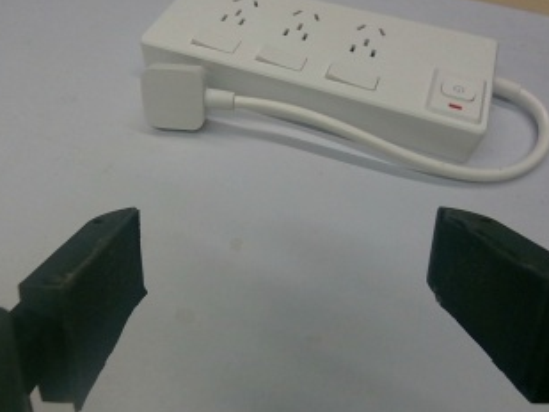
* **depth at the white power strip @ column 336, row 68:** 22.8 centimetres
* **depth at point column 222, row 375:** 16.0 centimetres
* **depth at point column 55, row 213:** 19.7 centimetres
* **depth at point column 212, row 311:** 17.4 centimetres
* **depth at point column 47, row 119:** 23.3 centimetres
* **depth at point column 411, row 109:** 21.4 centimetres
